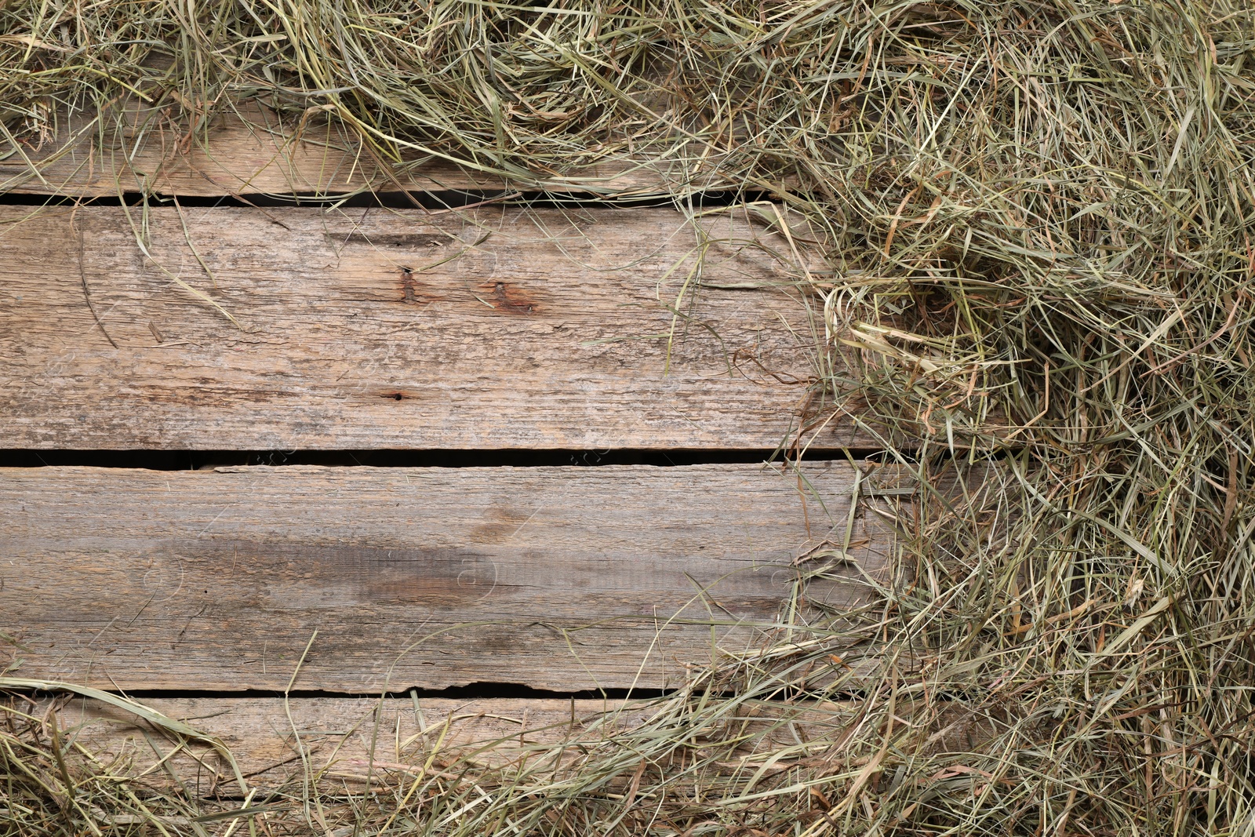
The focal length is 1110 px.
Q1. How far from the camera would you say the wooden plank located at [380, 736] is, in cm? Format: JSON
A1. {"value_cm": 49.4}

